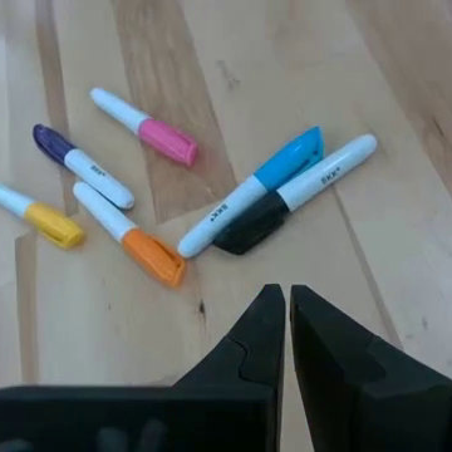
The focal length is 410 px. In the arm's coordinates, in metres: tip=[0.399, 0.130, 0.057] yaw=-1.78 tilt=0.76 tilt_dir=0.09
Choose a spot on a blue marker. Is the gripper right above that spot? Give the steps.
Blue marker: at (299, 156)
Spot straight below the gripper: (314, 328)
Offset right in the picture ≈ -0.002 m
Offset up in the picture ≈ 0.077 m
Picture right, in the arm's axes = (cos(yaw), sin(yaw)) = (cos(-1.78), sin(-1.78)) = (-0.208, -0.978)
Picture up, in the arm's axes = (-sin(yaw), cos(yaw)) = (0.978, -0.208)
Move = offset right × picture right + offset up × picture up = -0.002 × (-0.208, -0.978) + 0.077 × (0.978, -0.208) = (0.076, -0.014) m
Target = tip + move = (0.399, 0.130) + (0.076, -0.014) = (0.475, 0.116) m
Distance to move = √(0.076² + (-0.014)²) = 0.077 m
Lined up (within 0.02 m)? 0.077 ≥ 0.02, so no
